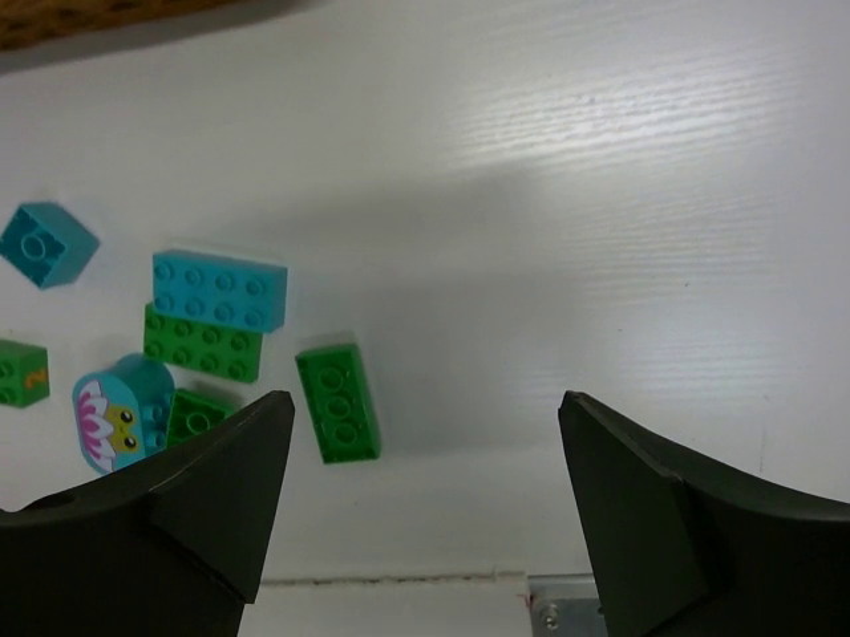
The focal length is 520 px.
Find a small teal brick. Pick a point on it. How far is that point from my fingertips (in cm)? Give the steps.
Where the fingertips would meet: at (424, 400), depth ≈ 14.9 cm
Small teal brick: at (45, 242), depth ≈ 25.9 cm
Forward = object depth − fingertip depth = 25.9 − 14.9 = 11.0 cm
Right of the fingertips ≈ -19.3 cm
Down from the fingertips ≈ -6.3 cm
Total distance = √(forward² + right² + down²) = √(11.0² + (-19.3)² + (-6.3)²) = 23.1 cm
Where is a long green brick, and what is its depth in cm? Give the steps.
Location: (226, 352)
Edge pixels: (145, 330), (259, 360)
Apparent span = √((259 − 145)² + (360 − 330)²) = 118 px
Actual span ≈ 6.4 cm
Distance from the camera = focal length × actual span / apparent span = 520 × 6.4 / 118 = 28.2 cm
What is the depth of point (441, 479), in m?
0.291
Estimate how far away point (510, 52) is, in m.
0.228
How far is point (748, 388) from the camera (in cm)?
25.5
